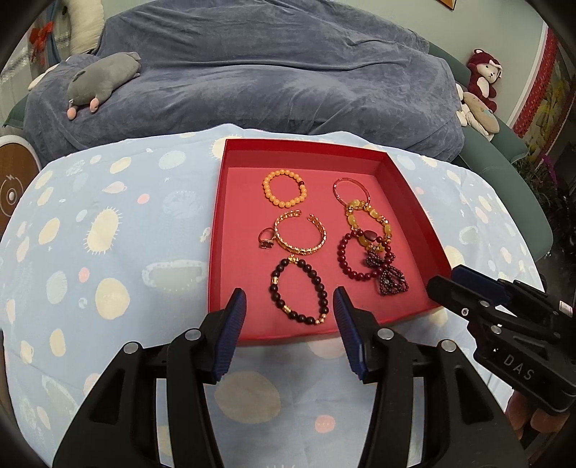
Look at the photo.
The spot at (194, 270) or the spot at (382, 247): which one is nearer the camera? the spot at (194, 270)
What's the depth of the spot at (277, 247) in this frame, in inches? about 9.3 in
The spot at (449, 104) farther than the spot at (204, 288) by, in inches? about 26.2 in
